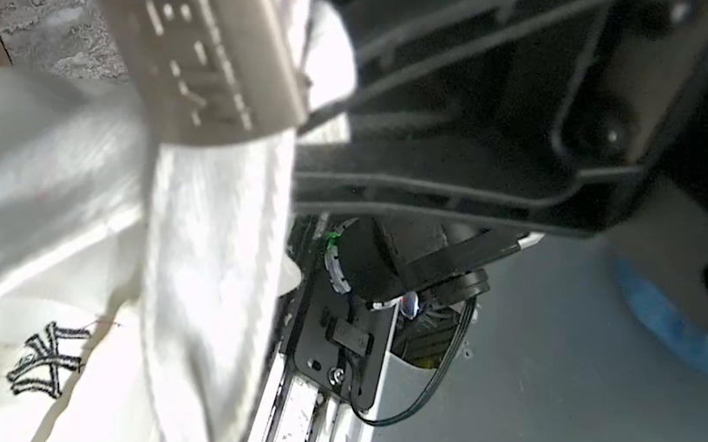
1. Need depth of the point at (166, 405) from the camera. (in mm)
Approx. 86 millimeters
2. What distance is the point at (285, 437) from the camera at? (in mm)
Approx. 414 millimeters
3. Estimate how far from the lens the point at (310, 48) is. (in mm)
Approx. 75 millimeters
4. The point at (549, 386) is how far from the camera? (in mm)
Approx. 561 millimeters
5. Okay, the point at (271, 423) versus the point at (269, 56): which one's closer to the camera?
The point at (269, 56)
